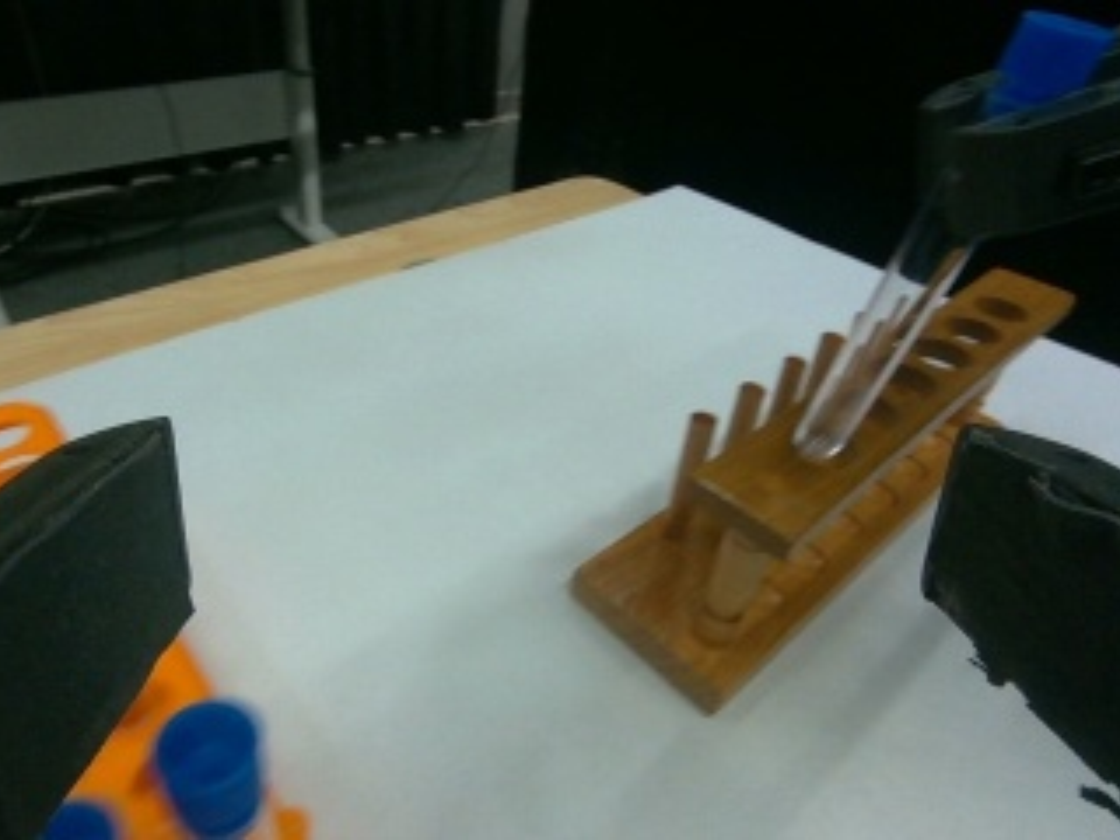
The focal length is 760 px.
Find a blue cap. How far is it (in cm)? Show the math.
Pixel: (1058, 47)
Opposite edges: (1006, 56), (1084, 85)
Apparent size = √((1084 - 1006)² + (85 - 56)²) = 83 px
Physical size ≈ 1.7 cm
Distance = focal length × physical size / apparent size = 760 × 1.7 / 83 = 15.6 cm
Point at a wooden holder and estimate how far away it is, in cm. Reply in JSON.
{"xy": [722, 572], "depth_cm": 24.5}
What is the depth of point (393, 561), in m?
0.300
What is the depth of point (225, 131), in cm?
170.5
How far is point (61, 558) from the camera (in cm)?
6.5
